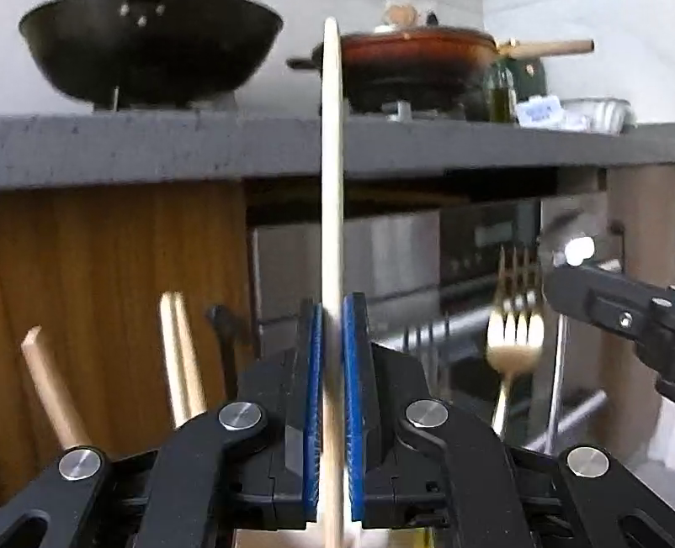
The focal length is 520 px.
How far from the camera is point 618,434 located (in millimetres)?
938

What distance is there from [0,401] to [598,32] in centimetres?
134.6

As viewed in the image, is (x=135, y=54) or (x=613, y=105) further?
(x=613, y=105)

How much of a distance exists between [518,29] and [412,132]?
1070 mm

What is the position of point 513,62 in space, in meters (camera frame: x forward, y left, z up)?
(1.079, -0.414, 0.478)

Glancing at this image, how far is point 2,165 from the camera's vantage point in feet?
0.831

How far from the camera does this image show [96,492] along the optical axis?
0.067 meters

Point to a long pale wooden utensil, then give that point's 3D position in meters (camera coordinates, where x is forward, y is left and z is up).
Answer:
(332, 171), at (0.155, 0.002, 0.031)

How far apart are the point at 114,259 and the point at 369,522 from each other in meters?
0.305

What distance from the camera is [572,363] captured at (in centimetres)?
72.6

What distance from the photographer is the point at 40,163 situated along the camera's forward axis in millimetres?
267

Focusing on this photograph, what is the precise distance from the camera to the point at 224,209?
37.4 cm

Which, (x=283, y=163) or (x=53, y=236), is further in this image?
(x=283, y=163)

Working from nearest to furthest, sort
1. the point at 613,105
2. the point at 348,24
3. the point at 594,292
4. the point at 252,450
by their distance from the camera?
the point at 252,450
the point at 594,292
the point at 613,105
the point at 348,24

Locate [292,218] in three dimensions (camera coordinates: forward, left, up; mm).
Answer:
(424, 37, 46)

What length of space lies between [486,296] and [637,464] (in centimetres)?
89.7

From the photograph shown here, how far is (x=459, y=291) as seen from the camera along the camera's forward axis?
542mm

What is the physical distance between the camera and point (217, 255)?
376 mm
